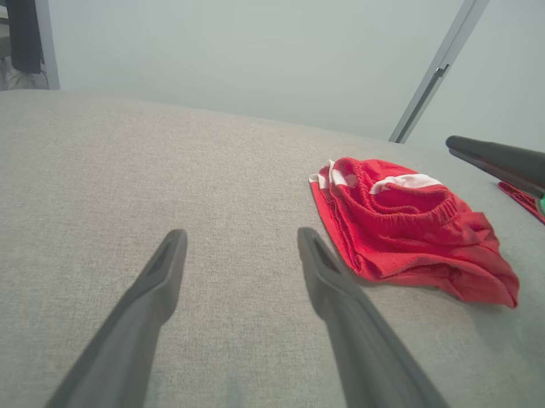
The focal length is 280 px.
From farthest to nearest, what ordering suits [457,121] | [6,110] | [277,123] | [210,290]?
[457,121]
[277,123]
[6,110]
[210,290]

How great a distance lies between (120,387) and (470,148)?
0.884 ft

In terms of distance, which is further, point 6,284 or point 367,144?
point 367,144

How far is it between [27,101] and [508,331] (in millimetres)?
580

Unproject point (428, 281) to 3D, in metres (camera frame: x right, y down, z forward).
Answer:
(0.130, 0.066, 0.249)

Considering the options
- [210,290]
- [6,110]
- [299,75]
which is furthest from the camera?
[299,75]

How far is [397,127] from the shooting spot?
889mm

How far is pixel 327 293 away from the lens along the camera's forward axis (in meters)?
0.08

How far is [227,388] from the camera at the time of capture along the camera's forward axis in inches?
6.29

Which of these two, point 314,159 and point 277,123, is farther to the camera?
point 277,123

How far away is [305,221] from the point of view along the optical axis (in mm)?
274

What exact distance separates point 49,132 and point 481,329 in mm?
461

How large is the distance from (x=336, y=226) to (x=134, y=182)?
19.6 cm

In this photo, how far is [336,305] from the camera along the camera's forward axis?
7.4cm

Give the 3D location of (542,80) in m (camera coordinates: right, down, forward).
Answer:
(0.803, -0.370, 0.859)

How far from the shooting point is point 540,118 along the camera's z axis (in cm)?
94.4

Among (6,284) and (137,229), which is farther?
(137,229)

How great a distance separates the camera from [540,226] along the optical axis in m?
0.42

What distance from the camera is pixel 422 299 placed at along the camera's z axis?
24.8cm

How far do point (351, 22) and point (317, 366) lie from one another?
74.7 cm

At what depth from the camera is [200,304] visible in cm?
18.6

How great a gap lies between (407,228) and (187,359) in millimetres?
196

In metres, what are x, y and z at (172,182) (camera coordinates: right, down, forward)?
(-0.098, -0.020, 0.266)
